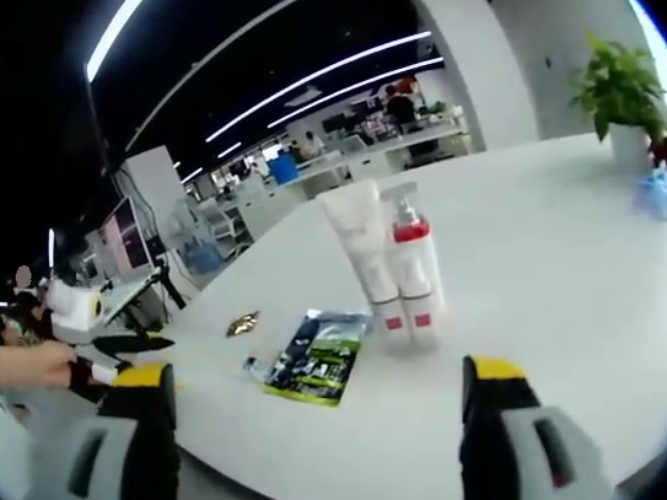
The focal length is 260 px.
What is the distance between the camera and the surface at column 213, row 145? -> Around 4.81 m.
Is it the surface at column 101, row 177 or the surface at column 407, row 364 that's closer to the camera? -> The surface at column 407, row 364.
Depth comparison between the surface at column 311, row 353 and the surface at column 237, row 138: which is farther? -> The surface at column 237, row 138.
